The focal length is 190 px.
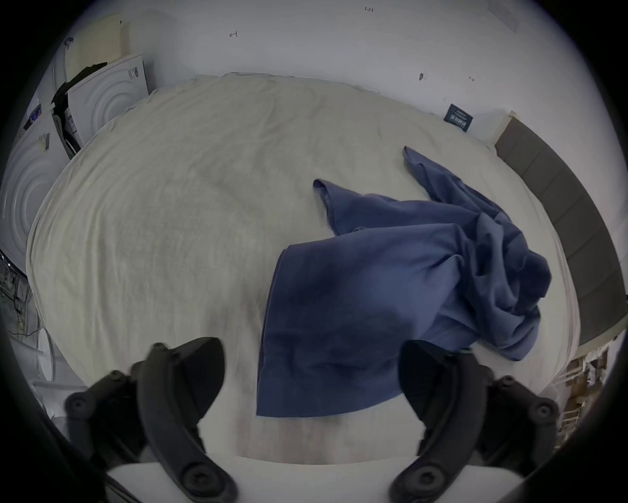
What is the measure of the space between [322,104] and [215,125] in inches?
9.56

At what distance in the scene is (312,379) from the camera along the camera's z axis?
109 millimetres

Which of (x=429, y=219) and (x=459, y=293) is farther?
(x=429, y=219)

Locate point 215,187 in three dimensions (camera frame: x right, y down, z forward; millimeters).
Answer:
(-106, -69, 173)

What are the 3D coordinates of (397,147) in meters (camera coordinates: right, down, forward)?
(0.149, -0.187, 0.278)

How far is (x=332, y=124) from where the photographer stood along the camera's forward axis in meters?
0.28

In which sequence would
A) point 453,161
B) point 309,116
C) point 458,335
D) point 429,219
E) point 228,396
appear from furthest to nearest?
point 453,161 > point 309,116 > point 429,219 > point 458,335 > point 228,396

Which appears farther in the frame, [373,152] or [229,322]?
[373,152]

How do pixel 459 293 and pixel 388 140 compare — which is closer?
pixel 459 293

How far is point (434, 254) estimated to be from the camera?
14.4 cm

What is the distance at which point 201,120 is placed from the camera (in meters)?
0.26

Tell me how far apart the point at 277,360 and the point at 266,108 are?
405 millimetres

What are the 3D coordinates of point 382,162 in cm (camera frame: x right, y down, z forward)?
(10.1, -13.2, 24.2)

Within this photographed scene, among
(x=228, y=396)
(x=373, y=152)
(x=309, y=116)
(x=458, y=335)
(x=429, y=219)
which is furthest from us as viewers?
(x=309, y=116)

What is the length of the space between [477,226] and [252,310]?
0.27m

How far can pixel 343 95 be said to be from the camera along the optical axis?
43.7 centimetres

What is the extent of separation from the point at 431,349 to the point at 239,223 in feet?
0.55

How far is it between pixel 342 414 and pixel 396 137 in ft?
1.40

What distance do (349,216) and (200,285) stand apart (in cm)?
14.0

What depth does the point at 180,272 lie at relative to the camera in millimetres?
127

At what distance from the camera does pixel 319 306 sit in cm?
12.4

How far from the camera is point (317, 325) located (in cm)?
12.0

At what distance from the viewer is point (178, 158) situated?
196 millimetres
